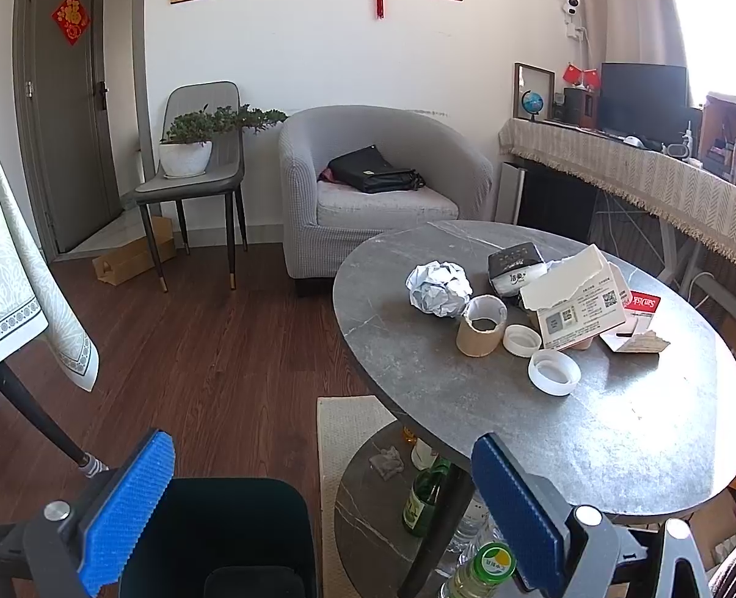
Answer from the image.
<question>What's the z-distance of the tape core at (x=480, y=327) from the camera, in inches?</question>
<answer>About 11.1 inches</answer>
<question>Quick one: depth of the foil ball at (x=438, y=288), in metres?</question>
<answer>About 0.289 metres</answer>
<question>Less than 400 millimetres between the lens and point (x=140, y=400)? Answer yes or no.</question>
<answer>No</answer>
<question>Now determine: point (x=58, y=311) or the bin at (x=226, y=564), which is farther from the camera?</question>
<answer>The bin at (x=226, y=564)</answer>
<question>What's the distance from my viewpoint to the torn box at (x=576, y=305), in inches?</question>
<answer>About 9.8 inches</answer>
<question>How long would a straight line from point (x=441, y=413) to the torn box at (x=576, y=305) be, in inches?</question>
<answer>About 5.2 inches</answer>
